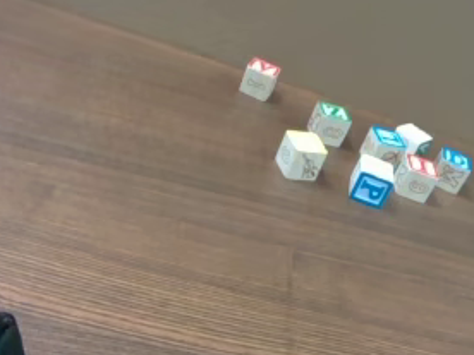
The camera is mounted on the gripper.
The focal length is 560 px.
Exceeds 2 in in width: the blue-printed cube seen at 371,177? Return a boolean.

false

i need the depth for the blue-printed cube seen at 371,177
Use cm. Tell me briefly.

The depth of the blue-printed cube seen at 371,177 is 46.9 cm.

